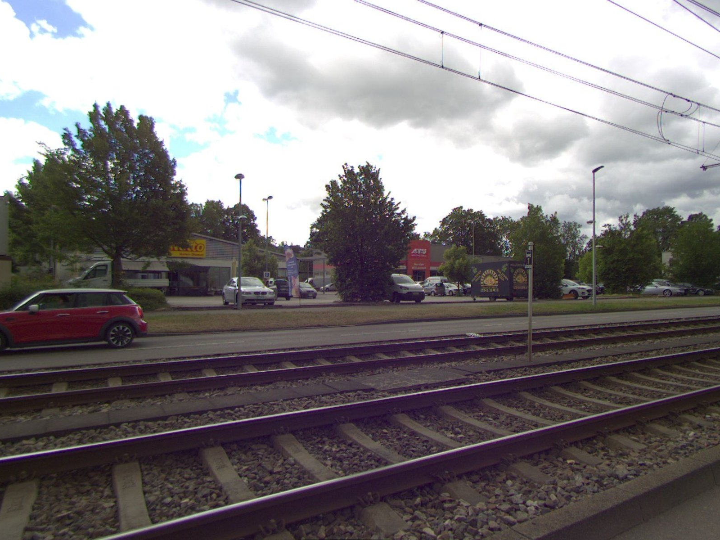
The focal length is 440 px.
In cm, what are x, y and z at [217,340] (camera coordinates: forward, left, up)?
(1080, 352, -167)

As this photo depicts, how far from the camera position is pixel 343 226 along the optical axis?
2559 cm

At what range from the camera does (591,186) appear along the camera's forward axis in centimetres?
2780

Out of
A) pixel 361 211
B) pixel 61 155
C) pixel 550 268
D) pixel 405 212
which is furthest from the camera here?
pixel 550 268

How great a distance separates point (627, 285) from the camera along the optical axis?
42.5 m

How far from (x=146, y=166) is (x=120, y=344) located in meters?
11.0

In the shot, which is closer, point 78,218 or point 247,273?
point 78,218

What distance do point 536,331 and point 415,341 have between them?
13.2 ft

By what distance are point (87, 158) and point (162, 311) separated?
999 cm

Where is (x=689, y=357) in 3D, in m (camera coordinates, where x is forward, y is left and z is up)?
(8.10, -5.87, -1.50)

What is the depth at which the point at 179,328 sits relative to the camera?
45.9ft

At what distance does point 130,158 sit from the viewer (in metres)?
18.7

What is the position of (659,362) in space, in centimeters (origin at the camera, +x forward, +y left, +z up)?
(775, -514, -151)

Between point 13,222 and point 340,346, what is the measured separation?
33.8 meters

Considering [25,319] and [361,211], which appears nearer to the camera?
[25,319]

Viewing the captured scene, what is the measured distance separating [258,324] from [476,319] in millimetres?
8174

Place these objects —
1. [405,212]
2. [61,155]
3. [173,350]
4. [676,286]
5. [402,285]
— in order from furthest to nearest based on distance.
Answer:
1. [676,286]
2. [402,285]
3. [405,212]
4. [61,155]
5. [173,350]

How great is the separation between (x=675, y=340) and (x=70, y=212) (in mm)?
19439

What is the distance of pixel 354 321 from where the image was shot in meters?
17.0

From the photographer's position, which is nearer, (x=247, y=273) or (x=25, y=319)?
(x=25, y=319)

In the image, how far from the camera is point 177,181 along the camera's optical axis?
70.0ft

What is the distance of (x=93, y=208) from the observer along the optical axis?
55.7 ft

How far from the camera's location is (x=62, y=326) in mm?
10042
